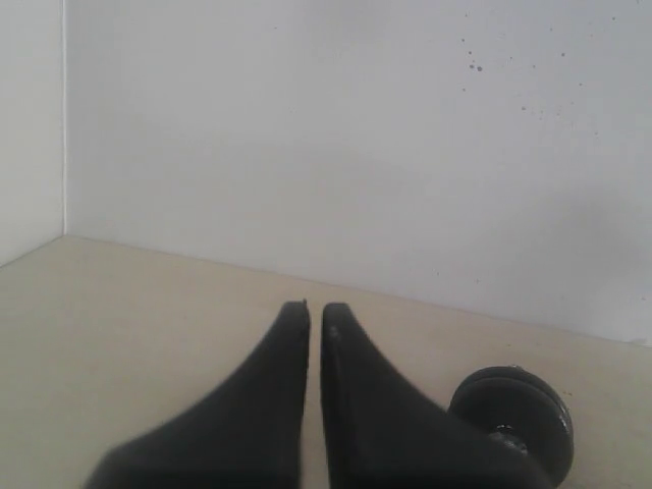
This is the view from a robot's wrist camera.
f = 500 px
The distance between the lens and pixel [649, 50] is 0.56 m.
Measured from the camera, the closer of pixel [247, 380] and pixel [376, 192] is pixel [247, 380].
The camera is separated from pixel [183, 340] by 0.53 m.
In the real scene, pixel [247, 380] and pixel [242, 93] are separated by 0.61 m, point to point.
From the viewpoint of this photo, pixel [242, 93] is 0.65 m away.
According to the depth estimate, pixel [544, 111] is 0.60 m from the camera.
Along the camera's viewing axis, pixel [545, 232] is 0.64 m out.
